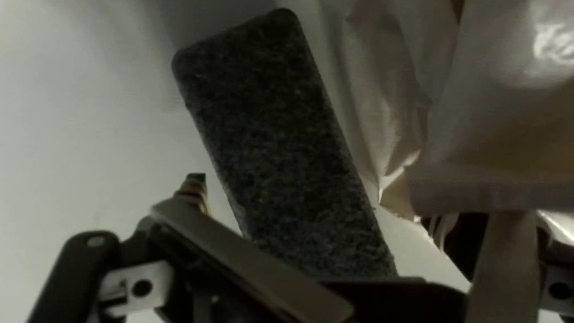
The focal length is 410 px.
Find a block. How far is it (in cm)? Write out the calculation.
Location: (278, 141)
Edges: (224, 187), (343, 138)
Size in the image = sqrt((343 - 224)^2 + (187 - 138)^2) = 129 px
True size: about 5.0 cm
Depth = focal length * true size / size in the image = 410 * 5.0 / 129 = 15.9 cm
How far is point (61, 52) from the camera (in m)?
0.182
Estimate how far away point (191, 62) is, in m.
0.154
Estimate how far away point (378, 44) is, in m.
0.172
